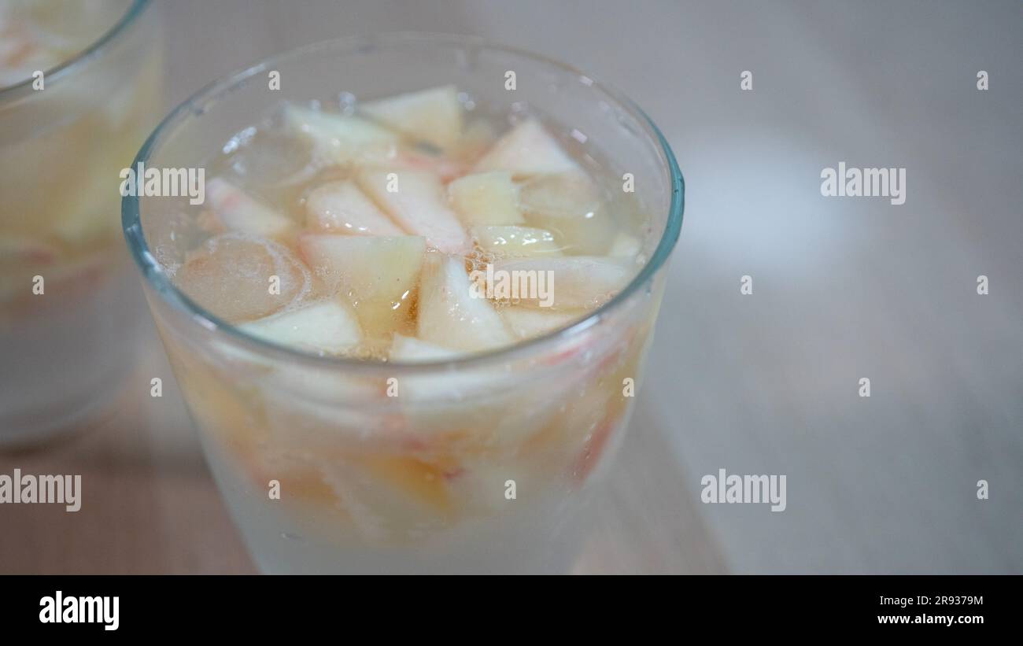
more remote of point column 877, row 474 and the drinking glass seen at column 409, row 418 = point column 877, row 474
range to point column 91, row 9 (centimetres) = 33.2
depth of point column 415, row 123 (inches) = 11.6
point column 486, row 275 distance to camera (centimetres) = 25.7
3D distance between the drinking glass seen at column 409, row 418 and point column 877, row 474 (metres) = 0.129
